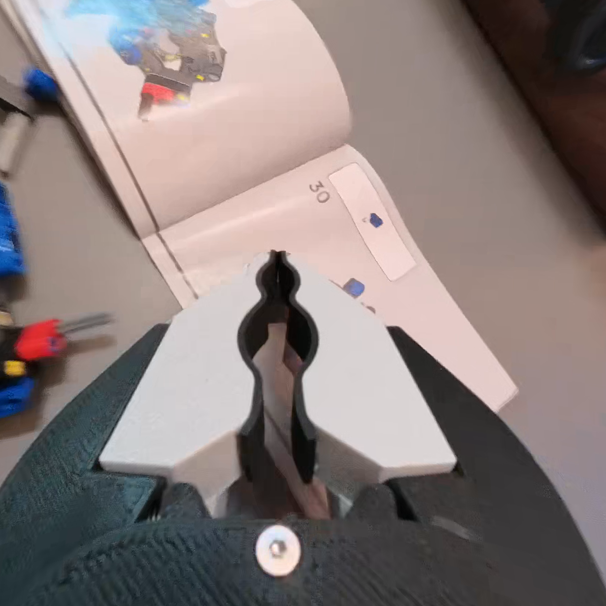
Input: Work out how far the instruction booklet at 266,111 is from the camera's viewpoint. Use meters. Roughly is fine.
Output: 0.15 m
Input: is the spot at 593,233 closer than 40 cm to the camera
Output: yes
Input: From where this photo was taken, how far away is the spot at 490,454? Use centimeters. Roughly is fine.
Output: 7 cm
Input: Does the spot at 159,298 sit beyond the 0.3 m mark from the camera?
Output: no
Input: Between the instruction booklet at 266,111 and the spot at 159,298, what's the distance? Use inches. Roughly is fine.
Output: 3 in
